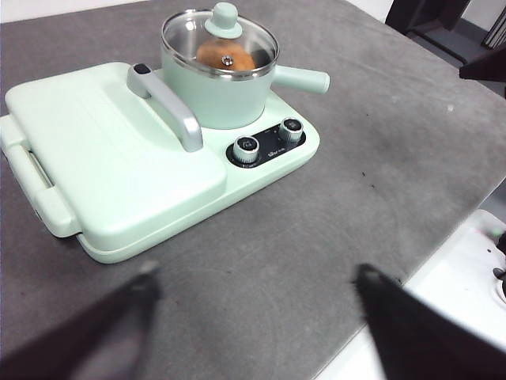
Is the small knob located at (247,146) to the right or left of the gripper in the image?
left
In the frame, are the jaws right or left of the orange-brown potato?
right
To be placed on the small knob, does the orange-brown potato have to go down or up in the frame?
down
